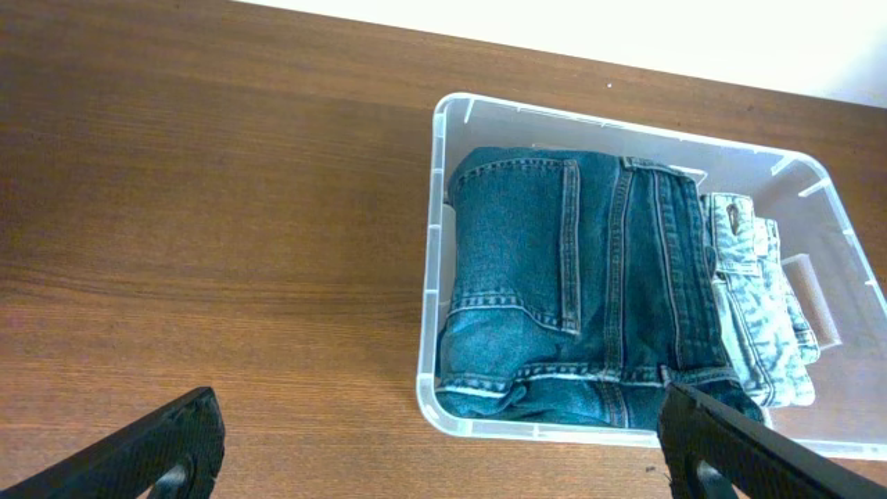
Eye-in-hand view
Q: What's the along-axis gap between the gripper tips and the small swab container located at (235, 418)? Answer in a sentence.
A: This photo doesn't show any small swab container.
Q: Depth to the container located at (433, 250), please. Tell me briefly.
A: 0.319 m, roughly.
